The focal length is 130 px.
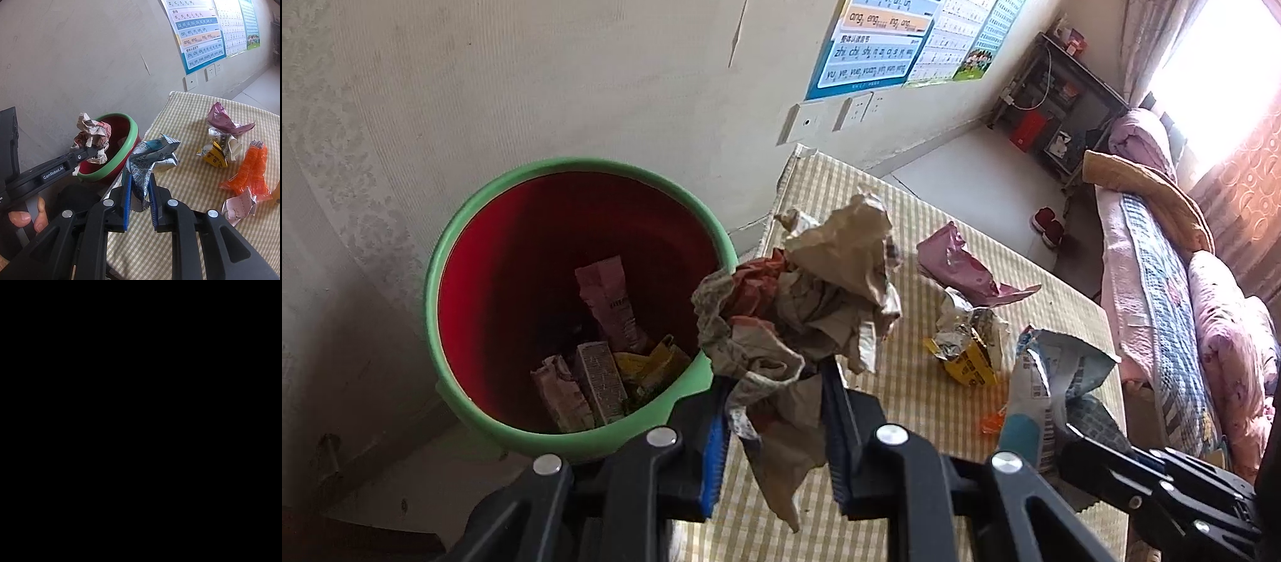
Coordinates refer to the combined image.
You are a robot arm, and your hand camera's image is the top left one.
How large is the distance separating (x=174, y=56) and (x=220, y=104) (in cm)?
37.4

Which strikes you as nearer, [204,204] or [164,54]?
[204,204]

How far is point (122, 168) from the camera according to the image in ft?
1.094

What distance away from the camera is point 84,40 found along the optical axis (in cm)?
33.5

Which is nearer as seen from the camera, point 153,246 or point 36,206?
point 36,206

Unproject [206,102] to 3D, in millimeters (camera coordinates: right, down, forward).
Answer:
(205, -117, 358)

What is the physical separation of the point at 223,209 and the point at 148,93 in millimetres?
541

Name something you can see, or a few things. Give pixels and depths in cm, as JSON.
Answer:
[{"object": "blue-and-white wrapper", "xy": [151, 159], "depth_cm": 11.8}, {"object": "checked tablecloth", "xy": [213, 247], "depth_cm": 3.9}]

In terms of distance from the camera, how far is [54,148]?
537mm

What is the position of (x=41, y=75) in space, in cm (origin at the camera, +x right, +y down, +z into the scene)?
(-35.4, -23.7, 33.5)

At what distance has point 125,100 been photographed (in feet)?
1.845

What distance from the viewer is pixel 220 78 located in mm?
704

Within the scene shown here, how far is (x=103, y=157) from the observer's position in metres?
0.205

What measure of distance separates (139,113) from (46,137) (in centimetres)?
45.5

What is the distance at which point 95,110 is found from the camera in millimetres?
527

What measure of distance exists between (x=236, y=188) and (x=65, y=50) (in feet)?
1.979

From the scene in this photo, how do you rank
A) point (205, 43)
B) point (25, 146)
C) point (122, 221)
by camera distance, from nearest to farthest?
point (122, 221) < point (25, 146) < point (205, 43)

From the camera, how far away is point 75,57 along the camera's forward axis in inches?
14.27
